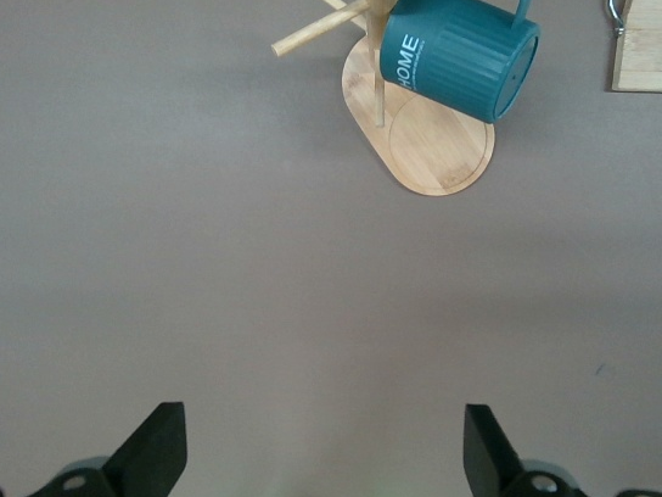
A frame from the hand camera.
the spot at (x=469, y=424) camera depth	5.4 in
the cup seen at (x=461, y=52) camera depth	13.1 in
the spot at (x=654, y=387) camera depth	24.1 in
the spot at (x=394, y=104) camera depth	22.6 in
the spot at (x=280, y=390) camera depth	26.1 in
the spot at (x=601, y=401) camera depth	24.6 in
